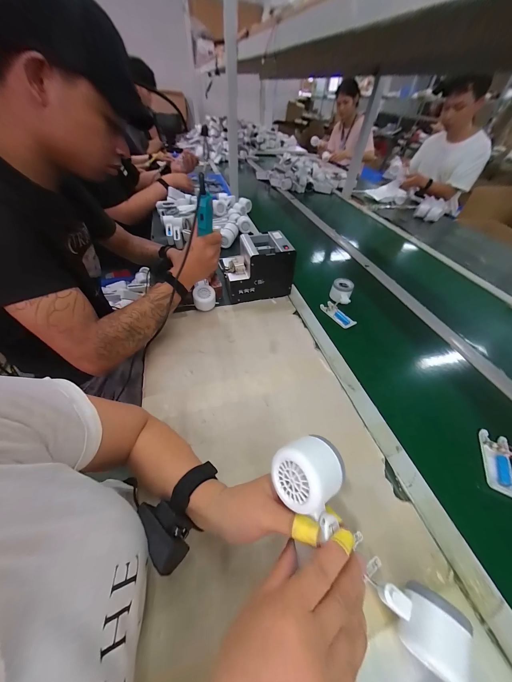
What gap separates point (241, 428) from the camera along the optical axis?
1.415 feet

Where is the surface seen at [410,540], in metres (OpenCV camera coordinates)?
(0.218, 0.282, 0.320)

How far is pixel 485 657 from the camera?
24.6 cm

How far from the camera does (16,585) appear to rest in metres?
0.146

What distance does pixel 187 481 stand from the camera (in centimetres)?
27.2

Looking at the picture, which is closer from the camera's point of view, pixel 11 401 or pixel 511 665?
pixel 11 401

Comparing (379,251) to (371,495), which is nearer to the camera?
(371,495)

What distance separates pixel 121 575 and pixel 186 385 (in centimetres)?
29.2

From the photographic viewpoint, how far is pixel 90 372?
1.409ft

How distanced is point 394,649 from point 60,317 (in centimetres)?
62.3

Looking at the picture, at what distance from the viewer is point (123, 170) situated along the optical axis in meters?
1.033

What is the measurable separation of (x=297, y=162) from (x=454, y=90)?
737mm

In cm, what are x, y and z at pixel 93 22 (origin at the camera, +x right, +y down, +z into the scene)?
(-20.9, -40.7, 29.0)

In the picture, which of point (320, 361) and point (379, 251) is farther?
point (379, 251)

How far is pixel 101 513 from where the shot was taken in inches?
8.45

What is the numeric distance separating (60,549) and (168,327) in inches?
18.38

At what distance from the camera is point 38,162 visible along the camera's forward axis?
41.4 centimetres

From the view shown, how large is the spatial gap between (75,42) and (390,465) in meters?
0.767

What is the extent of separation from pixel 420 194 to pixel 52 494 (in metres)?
1.802

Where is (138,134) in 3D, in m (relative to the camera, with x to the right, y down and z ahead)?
(-0.728, -1.281, 1.404)

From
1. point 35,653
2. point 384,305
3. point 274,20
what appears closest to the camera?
point 35,653

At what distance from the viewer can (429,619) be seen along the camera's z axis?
0.233 meters

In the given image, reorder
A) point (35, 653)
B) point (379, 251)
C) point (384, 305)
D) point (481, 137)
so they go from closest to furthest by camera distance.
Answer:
point (35, 653) → point (384, 305) → point (481, 137) → point (379, 251)
